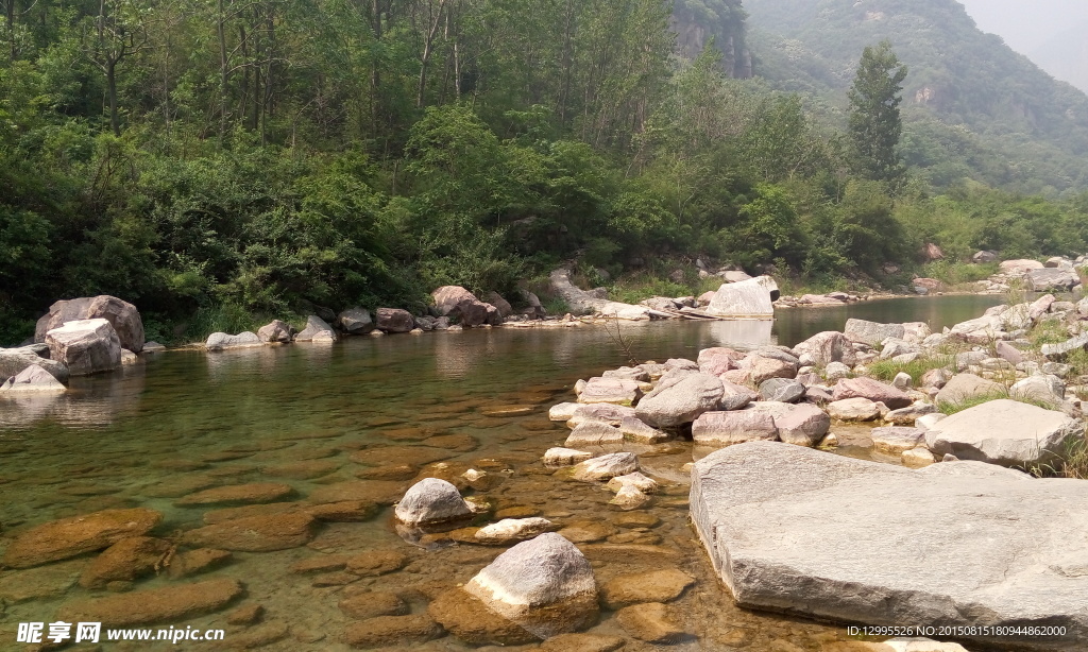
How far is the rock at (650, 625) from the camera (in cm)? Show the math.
Opposite edges: (618, 621), (683, 622)
Real size ≈ 35.7 cm
Apparent size = sqrt((683 - 618)^2 + (622 - 621)^2) = 65 px
Focal length ≈ 680 px
Depth = focal length * real size / apparent size = 680 * 35.7 / 65 = 373.5 cm
